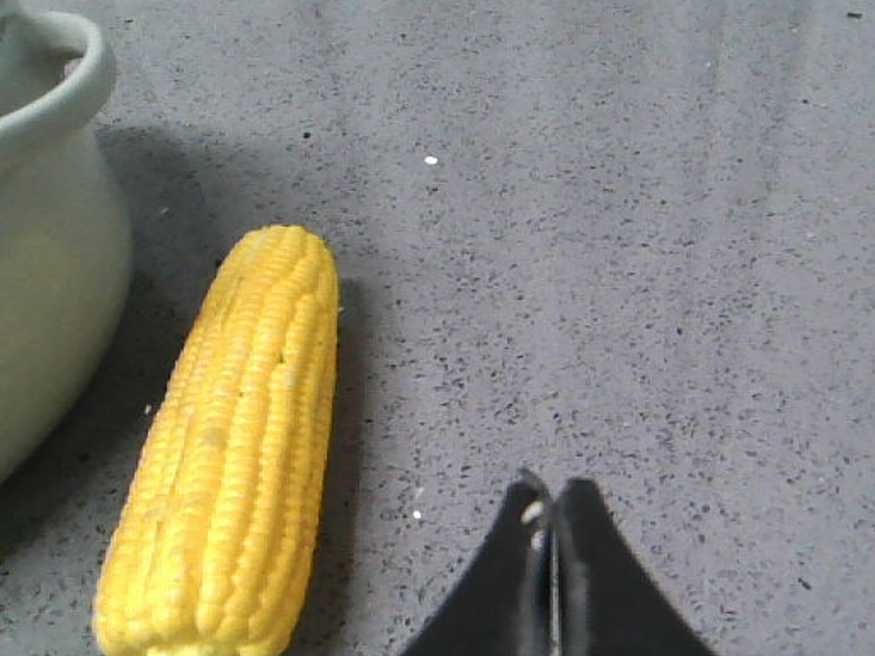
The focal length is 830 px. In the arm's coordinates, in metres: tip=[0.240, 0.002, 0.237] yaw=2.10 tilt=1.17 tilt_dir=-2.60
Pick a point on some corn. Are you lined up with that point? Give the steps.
Corn: pixel (230, 450)
Going straight down, the gripper lands: below the picture
Offset right in the picture ≈ -0.090 m
Offset up in the picture ≈ 0.077 m
Picture right, in the arm's axes = (cos(yaw), sin(yaw)) = (cos(2.10), sin(2.10)) = (-0.505, 0.863)
Picture up, in the arm's axes = (-sin(yaw), cos(yaw)) = (-0.863, -0.505)
Move = offset right × picture right + offset up × picture up = -0.090 × (-0.505, 0.863) + 0.077 × (-0.863, -0.505) = (-0.021, -0.117) m
New position = tip + move = (0.240, 0.002) + (-0.021, -0.117) = (0.219, -0.115) m
Distance to move = √((-0.021)² + (-0.117)²) = 0.119 m
Lined up (within 0.02 m)? 0.119 ≥ 0.02, so no
